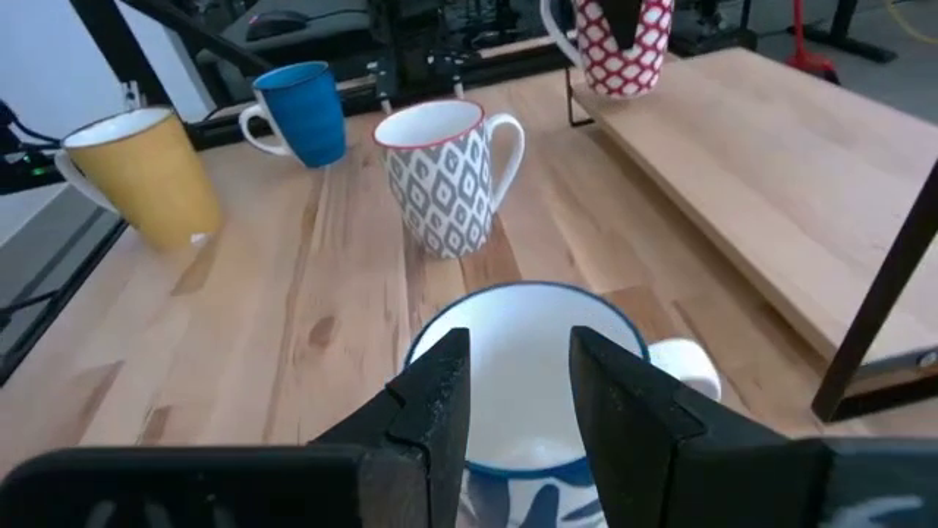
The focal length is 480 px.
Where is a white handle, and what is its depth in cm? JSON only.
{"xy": [679, 357], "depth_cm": 16.7}
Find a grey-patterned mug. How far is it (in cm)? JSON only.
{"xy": [444, 162], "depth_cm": 32.8}
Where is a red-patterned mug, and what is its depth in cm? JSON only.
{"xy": [623, 28], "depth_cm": 38.1}
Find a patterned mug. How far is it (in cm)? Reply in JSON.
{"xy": [529, 489], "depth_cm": 13.5}
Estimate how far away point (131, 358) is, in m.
0.360
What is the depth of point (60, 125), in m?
2.480
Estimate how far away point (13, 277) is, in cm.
213.3
